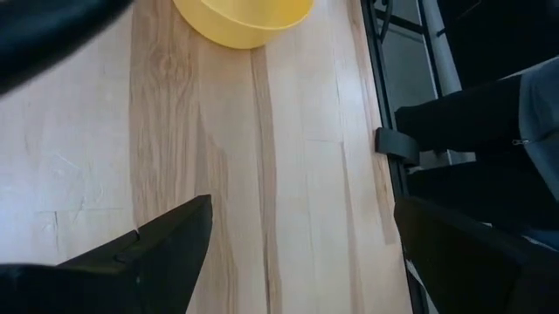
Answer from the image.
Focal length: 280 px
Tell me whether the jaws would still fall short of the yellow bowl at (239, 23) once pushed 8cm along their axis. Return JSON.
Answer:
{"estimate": true}
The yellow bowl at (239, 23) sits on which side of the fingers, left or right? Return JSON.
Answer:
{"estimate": "left"}
